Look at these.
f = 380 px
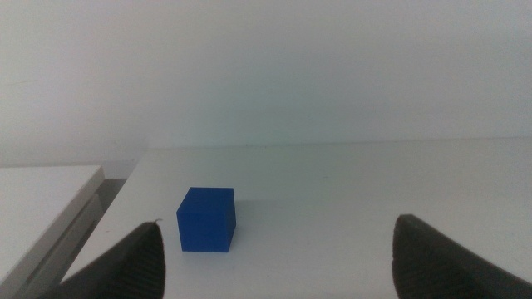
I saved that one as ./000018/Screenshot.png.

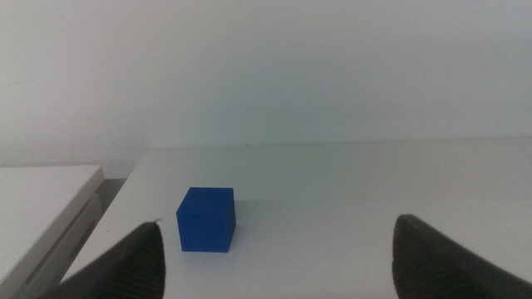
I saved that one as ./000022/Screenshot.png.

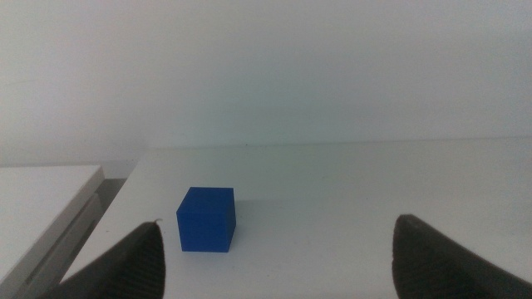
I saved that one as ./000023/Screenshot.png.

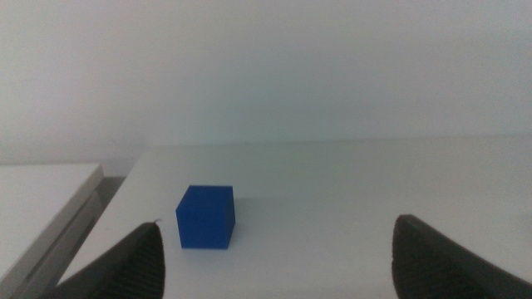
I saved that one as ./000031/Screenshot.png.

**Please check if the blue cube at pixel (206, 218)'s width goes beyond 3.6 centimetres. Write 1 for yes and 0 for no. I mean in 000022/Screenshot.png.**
1

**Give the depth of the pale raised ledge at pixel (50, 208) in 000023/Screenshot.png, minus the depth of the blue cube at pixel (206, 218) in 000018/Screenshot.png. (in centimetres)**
10.7 centimetres

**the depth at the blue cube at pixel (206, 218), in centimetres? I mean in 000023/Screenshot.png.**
Approximately 38.4 centimetres

